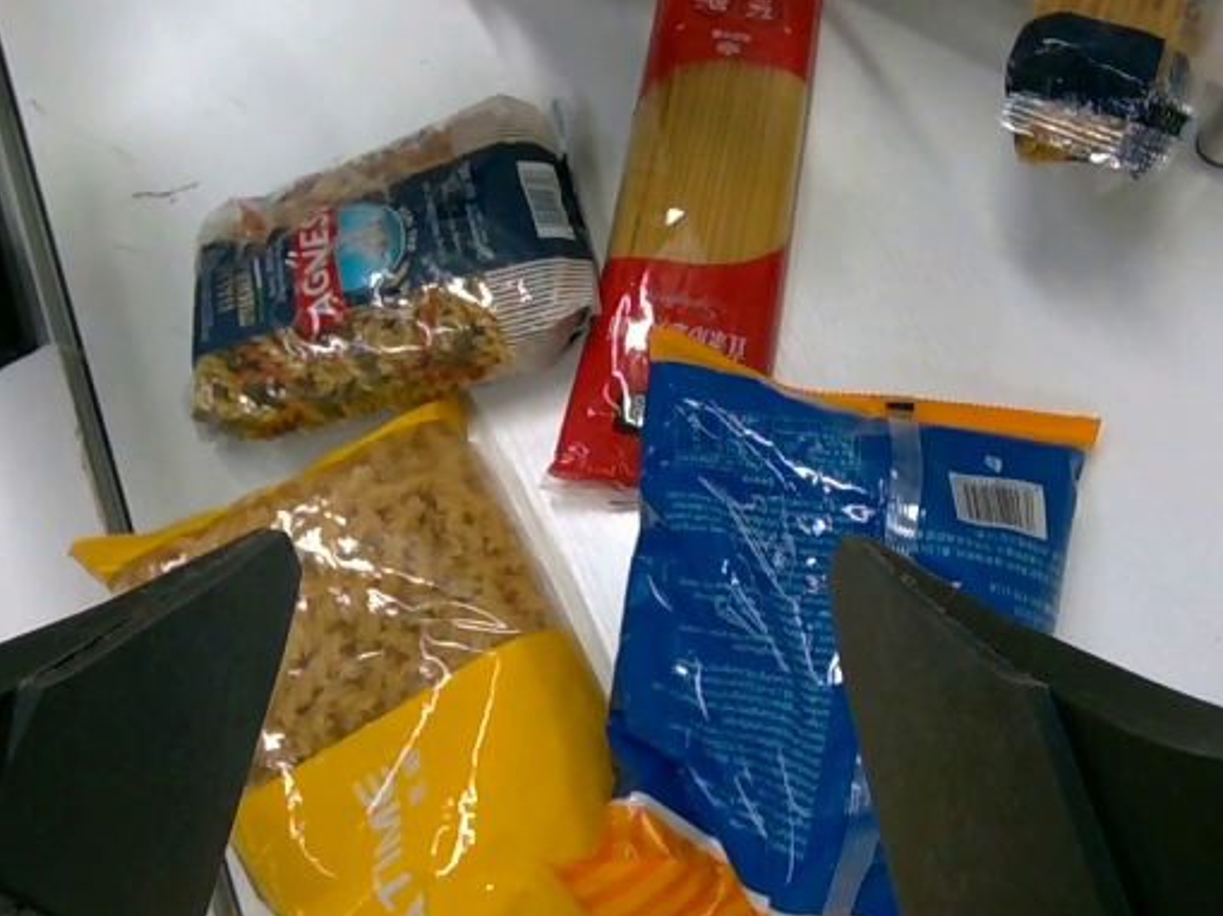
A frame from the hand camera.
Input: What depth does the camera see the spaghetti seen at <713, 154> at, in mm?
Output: 444 mm.
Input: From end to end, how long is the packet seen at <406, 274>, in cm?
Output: 18.3 cm.
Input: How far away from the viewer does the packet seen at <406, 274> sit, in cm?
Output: 41.2 cm.
